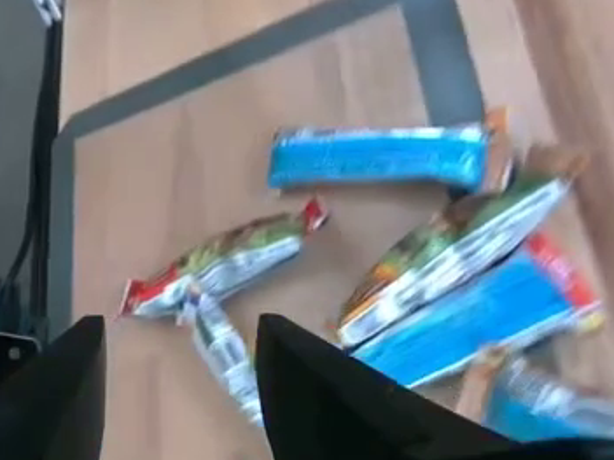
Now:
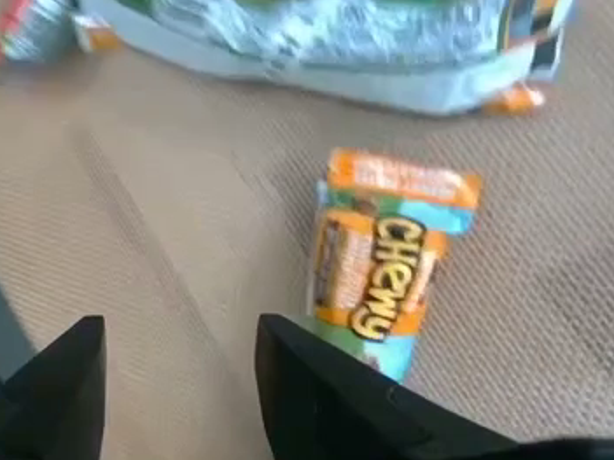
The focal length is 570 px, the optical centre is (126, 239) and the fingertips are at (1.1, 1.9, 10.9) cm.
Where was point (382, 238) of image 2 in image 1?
out of view
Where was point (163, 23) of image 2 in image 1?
[210, 354]
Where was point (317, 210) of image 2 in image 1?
out of view
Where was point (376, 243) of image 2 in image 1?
out of view
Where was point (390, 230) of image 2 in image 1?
out of view
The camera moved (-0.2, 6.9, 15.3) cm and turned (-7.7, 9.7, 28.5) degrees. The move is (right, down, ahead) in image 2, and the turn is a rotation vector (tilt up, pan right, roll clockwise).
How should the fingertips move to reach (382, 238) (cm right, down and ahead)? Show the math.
Same point in image 1: out of view, so can't triangulate
Estimated depth: about 14.8 cm
Right of the camera = (x - centre x) * depth / focal length = (382 - 126) * 14.8 / 570 = 6.6 cm
Down from the camera = (y - centre y) * depth / focal length = (238 - 239) * 14.8 / 570 = 0.0 cm
From the fingertips = (right, down, depth) - fingertips = (6.6, 0.0, 14.8) - (1.1, 1.9, 10.9) = (5.5, -1.9, 3.9) cm
If I closed now, would that point be between the fingertips? no
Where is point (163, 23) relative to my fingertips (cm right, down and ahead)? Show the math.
Same point in image 1: (210, 354)
Lens distortion: small
Corrected for the turn = (210, 354) rotated by (7.7, -9.7, -28.5) degrees = (141, 249)
Parallax in y = 249 - 23 = 226 px
Pixels from centre = 249 - 239 = 10 px
Depth = (focal length * move down - pixels from centre * move ahead) / parallax = (570 * 6.9 - 10 * 15.3) / 226 = (3933 - 153) / 226 = 3780 / 226 = 16.7 cm
Right of the camera = (x - centre x) * depth / focal length = (163 - 126) * 16.7 / 570 = 1.1 cm
Down from the camera = (y - centre y) * depth / focal length = (23 - 239) * 16.7 / 570 = -6.3 cm
From the fingertips = (right, down, depth) - fingertips = (1.1, -6.3, 16.7) - (1.1, 1.9, 10.9) = (0.0, -8.2, 5.8) cm
If I closed now, would that point be between the fingertips? no
